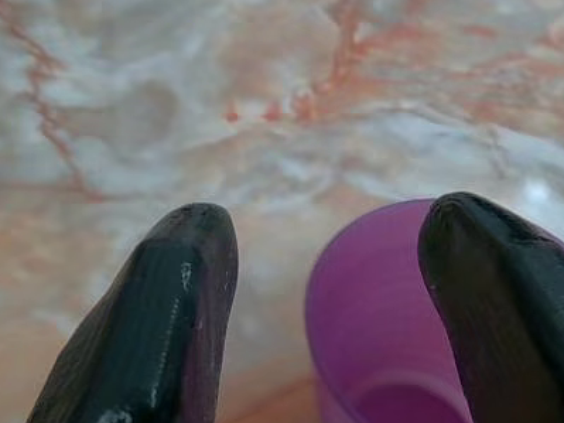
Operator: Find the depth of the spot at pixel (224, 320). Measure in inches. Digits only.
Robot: 3.6
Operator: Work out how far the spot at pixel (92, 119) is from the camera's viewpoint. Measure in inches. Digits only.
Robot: 12.5
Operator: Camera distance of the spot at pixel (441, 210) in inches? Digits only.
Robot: 3.9
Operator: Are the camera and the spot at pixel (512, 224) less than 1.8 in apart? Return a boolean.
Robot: False
